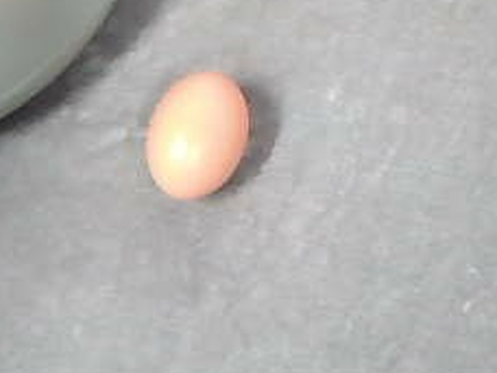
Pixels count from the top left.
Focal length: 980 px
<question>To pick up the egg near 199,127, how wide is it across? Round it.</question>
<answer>around 4 cm</answer>
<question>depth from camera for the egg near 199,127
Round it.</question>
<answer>around 41 cm</answer>
